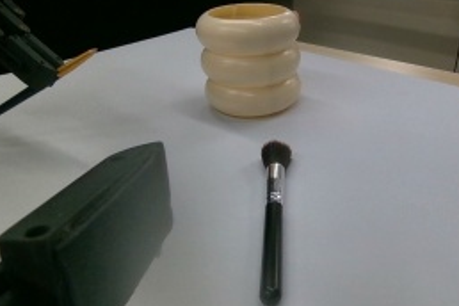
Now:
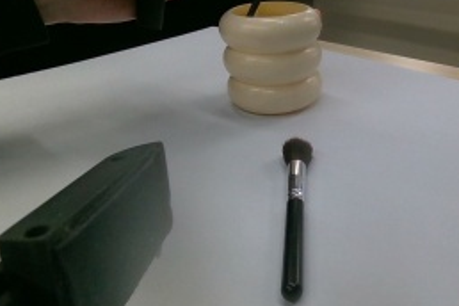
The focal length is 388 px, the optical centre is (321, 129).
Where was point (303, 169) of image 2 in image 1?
[282, 173]
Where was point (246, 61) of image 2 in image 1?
[223, 63]
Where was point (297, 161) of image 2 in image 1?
[276, 164]
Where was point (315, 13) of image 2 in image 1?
[294, 15]
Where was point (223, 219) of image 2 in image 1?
[201, 224]
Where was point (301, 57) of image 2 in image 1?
[279, 60]
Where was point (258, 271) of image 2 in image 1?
[237, 276]
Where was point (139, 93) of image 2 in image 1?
[114, 96]
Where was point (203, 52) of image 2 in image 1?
[181, 53]
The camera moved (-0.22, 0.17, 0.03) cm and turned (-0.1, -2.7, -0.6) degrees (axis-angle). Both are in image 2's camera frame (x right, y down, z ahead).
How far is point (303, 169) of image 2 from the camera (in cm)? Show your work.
Same point in image 1: (282, 173)
Lens distortion: small
Corrected for the turn = (282, 173) rotated by (0.1, 2.7, 0.6) degrees = (300, 172)
Shift in x = 300 - 303 = -3 px, too small to triangulate
Depth ~ 29.4 cm
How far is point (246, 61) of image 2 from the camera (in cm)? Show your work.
Same point in image 1: (223, 63)
Lens distortion: small
Corrected for the turn = (223, 63) rotated by (0.1, 2.7, 0.6) degrees = (243, 62)
Shift in x = 243 - 246 = -3 px, too small to triangulate
Depth ~ 37.1 cm
